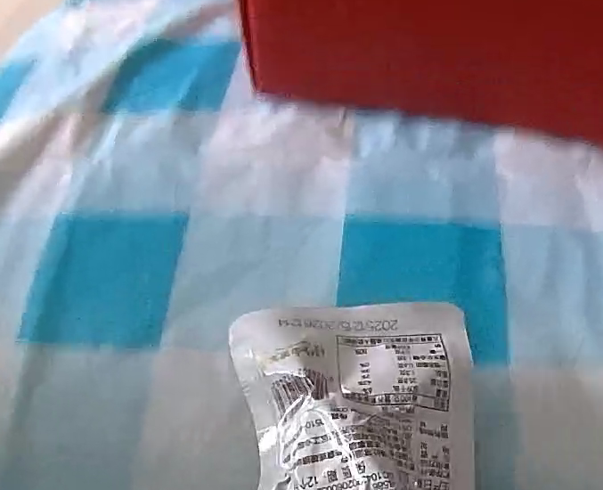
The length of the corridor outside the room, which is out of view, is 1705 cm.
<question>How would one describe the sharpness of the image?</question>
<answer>Somewhat soft and slightly blurred</answer>
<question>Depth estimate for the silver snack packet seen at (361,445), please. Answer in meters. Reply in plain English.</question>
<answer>Depth: 0.146 m.</answer>
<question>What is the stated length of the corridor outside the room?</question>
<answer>The stated length of the corridor is 1705 cm.</answer>
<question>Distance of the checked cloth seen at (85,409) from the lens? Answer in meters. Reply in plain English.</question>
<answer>I'd estimate 0.202 m.</answer>
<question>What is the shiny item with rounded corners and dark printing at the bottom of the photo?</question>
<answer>A sealed foil packet</answer>
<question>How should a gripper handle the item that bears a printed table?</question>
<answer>Grasp it gently, without puncturing it</answer>
